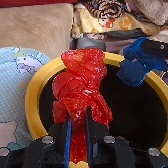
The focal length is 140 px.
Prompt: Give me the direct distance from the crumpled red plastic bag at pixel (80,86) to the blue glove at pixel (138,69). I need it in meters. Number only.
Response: 0.103

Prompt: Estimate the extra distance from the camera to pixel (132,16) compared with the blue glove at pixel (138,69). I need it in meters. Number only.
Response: 0.600

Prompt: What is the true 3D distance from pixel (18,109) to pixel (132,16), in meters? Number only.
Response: 0.854

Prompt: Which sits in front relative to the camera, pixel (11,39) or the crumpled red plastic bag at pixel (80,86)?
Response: crumpled red plastic bag at pixel (80,86)

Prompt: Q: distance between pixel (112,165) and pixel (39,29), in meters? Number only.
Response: 0.474

